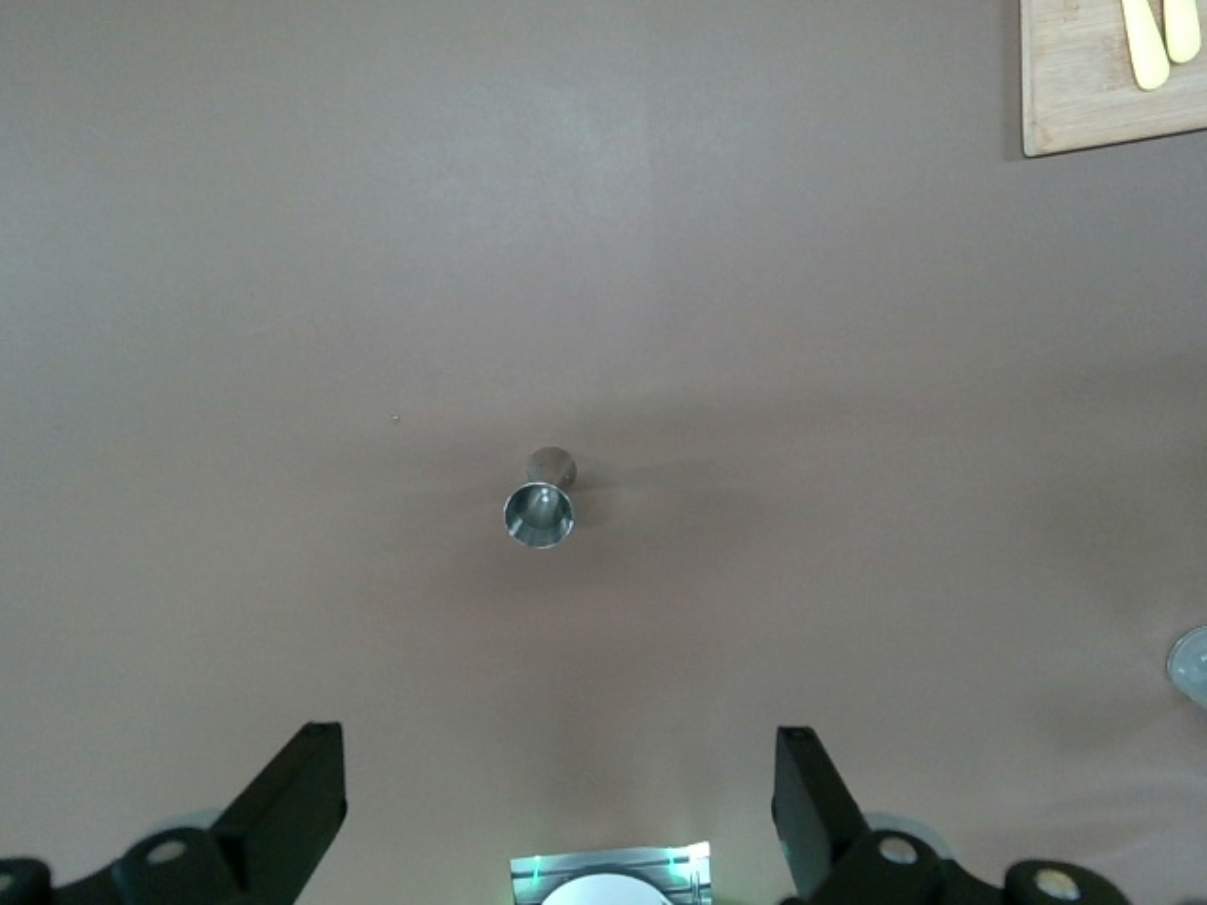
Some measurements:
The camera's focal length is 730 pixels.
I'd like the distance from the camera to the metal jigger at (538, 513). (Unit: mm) 539 millimetres
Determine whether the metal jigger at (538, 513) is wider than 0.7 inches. yes
